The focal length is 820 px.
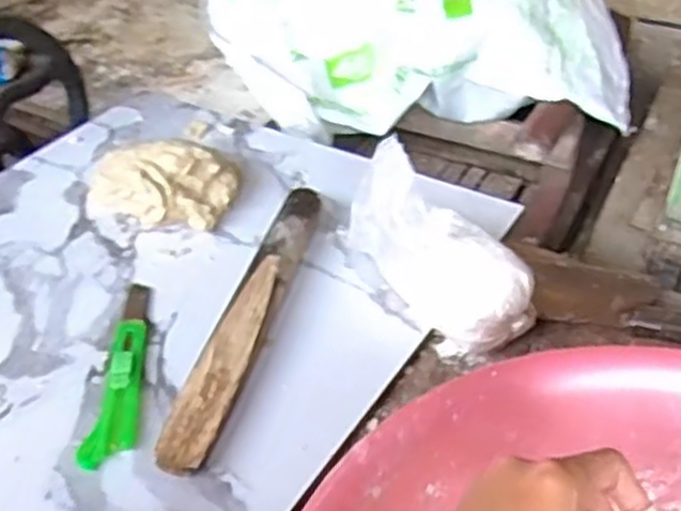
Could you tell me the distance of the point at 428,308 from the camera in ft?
2.187

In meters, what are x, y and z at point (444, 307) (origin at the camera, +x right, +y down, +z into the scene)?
(0.084, 0.042, 0.657)

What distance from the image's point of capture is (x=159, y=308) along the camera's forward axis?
690 mm

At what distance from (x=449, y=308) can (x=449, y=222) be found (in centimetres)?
6.8

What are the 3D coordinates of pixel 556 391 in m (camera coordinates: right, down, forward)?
(0.129, 0.081, 0.483)

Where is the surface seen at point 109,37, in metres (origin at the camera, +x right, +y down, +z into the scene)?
(-0.444, -0.418, 1.589)

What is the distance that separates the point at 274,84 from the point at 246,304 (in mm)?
758

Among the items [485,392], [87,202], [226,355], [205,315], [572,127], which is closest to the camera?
[485,392]

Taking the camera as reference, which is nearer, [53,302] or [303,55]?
[53,302]

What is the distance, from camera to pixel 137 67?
150.8 cm

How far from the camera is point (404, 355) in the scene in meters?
0.638

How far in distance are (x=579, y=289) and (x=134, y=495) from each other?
0.398 metres

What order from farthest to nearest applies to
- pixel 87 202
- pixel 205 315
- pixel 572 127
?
pixel 572 127
pixel 87 202
pixel 205 315

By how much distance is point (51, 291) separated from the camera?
714 millimetres

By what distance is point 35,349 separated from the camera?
2.156 ft

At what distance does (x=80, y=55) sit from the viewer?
1.537 metres

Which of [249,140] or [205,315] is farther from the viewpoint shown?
[249,140]

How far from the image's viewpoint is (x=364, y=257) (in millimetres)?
737

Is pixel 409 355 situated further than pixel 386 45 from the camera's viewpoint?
No

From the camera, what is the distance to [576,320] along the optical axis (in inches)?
26.36

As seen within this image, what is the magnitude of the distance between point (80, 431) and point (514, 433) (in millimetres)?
306

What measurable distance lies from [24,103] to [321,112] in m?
0.473

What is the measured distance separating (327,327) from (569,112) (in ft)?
2.394
